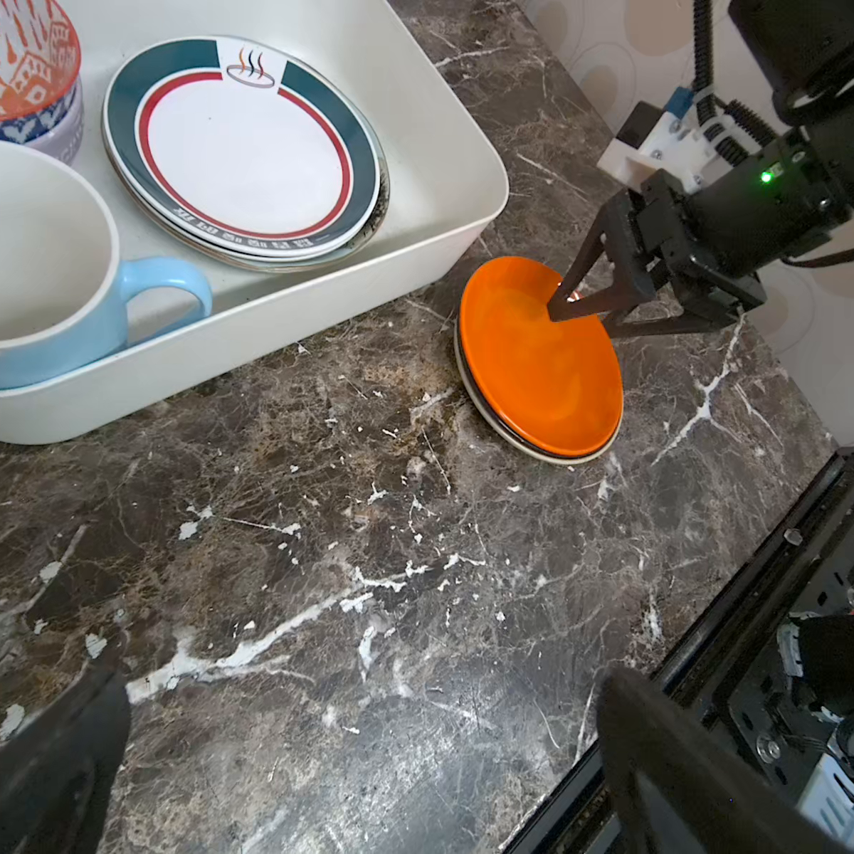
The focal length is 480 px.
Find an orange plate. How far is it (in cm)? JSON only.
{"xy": [544, 368], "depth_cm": 38.1}
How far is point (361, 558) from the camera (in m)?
0.283
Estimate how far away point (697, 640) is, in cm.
34.7
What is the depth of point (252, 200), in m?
0.324
